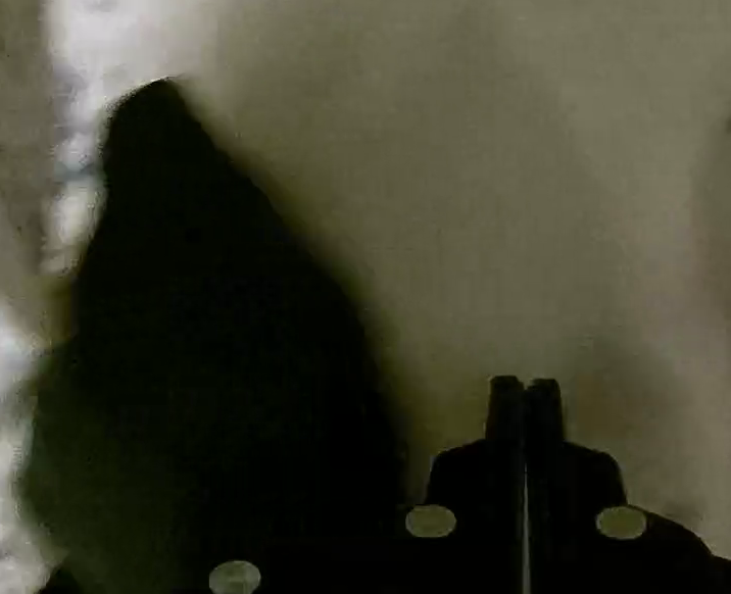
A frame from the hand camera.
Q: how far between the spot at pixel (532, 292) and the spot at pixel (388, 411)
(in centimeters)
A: 4.9 cm
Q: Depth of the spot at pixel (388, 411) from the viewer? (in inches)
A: 6.3 in
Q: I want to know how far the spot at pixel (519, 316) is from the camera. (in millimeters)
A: 140 mm
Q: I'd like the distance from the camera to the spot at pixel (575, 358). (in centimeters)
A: 13.0 cm
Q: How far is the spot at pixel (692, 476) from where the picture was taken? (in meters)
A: 0.108 m
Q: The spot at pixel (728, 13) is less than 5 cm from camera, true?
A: no
